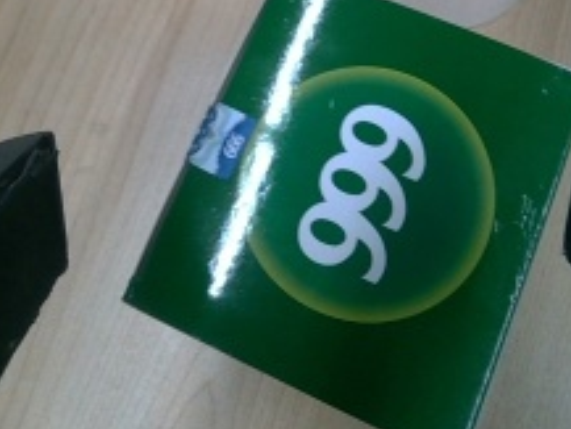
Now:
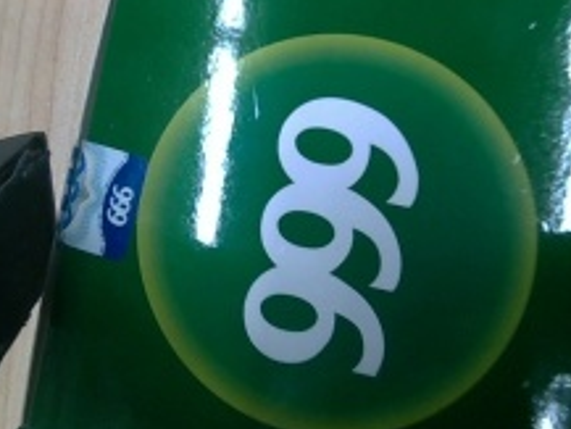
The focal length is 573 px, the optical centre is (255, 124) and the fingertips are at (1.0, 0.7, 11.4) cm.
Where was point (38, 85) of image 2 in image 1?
[143, 93]
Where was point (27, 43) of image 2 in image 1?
[142, 61]
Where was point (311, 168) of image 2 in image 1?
[359, 145]
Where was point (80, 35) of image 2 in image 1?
[184, 62]
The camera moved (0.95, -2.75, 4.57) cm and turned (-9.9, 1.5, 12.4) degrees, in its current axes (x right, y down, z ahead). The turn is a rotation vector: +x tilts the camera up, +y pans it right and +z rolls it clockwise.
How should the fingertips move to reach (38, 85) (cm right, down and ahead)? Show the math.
In image 1: (143, 93)
Lens distortion: small
With the camera's turn undone = (143, 93) rotated by (9.9, -1.5, -12.4) degrees = (110, 20)
Shift in x = 110 - 38 = 72 px
Pixels from centre = 110 - 255 = -145 px
Depth = (focal length * move right - pixels from centre * move ahead) / shift = (573 * 0.95 - (-145) * 4.57) / 72 = (544.35 - (-662.65)) / 72 = 1207 / 72 = 16.8 cm
Right of the camera = (x - centre x) * depth / focal length = (38 - 255) * 16.8 / 573 = -6.4 cm
Down from the camera = (y - centre y) * depth / focal length = (85 - 124) * 16.8 / 573 = -1.1 cm
From the fingertips = (right, down, depth) - fingertips = (-6.4, -1.1, 16.8) - (1.0, 0.7, 11.4) = (-7.4, -1.8, 5.4) cm
Between the fingers? no
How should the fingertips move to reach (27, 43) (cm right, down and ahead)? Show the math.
In image 1: (142, 61)
Lens distortion: small
With the camera's turn undone = (142, 61) rotated by (9.9, -1.5, -12.4) degrees = (100, -13)
Shift in x = 100 - 27 = 73 px
Pixels from centre = 100 - 255 = -155 px
Depth = (focal length * move right - pixels from centre * move ahead) / shift = (573 * 0.95 - (-155) * 4.57) / 73 = (544.35 - (-708.35)) / 73 = 1252.7 / 73 = 17.2 cm
Right of the camera = (x - centre x) * depth / focal length = (27 - 255) * 17.2 / 573 = -6.8 cm
Down from the camera = (y - centre y) * depth / focal length = (43 - 124) * 17.2 / 573 = -2.4 cm
From the fingertips = (right, down, depth) - fingertips = (-6.8, -2.4, 17.2) - (1.0, 0.7, 11.4) = (-7.8, -3.1, 5.8) cm
Between the fingers? no
